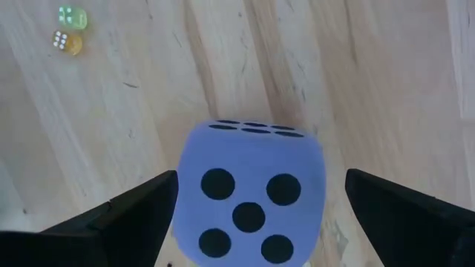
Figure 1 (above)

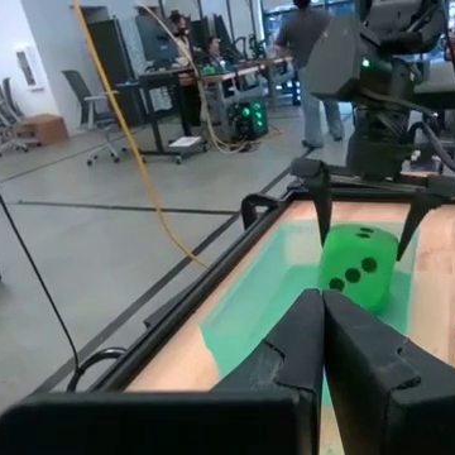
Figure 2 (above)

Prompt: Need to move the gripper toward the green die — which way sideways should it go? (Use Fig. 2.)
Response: Right

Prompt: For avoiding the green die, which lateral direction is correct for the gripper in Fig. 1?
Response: Right

